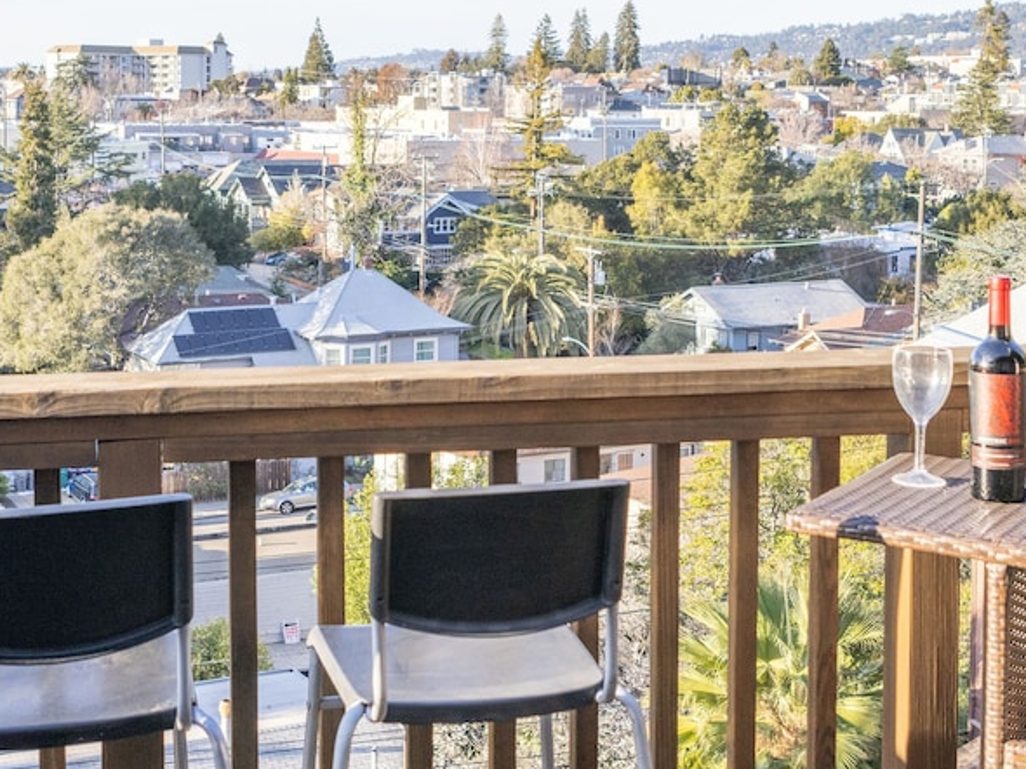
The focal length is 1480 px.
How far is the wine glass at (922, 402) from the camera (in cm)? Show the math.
Edge pixels: (920, 340), (920, 489)
Actual size ≈ 16.6 cm
Size in pixels = 489 - 340 = 149 px
Distance = focal length · actual size / size in pixels = 1480 · 16.6 / 149 = 164.9 cm
